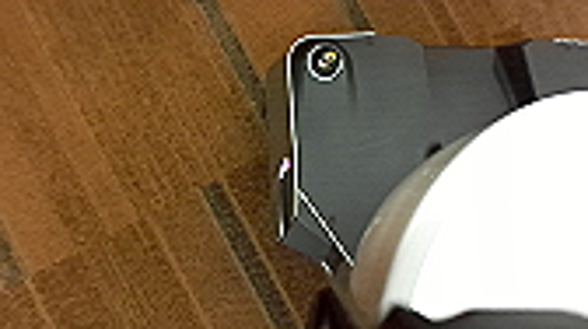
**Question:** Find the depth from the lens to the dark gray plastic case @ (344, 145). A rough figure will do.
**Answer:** It's 0.45 meters away.

